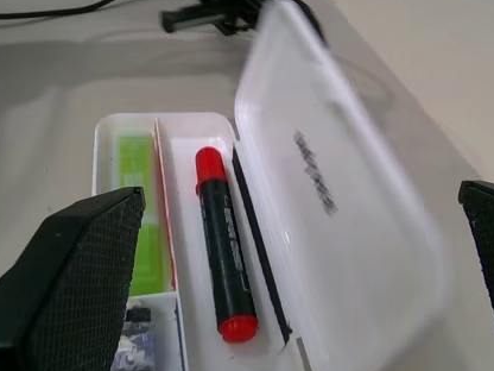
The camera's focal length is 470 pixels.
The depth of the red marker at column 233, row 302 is 21.0 centimetres.
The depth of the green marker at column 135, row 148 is 28.5 centimetres.
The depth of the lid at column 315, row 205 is 21.8 centimetres.
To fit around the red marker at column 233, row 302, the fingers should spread 1.6 centimetres.
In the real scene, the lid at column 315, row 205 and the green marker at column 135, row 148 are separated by 12.6 centimetres, point to point.
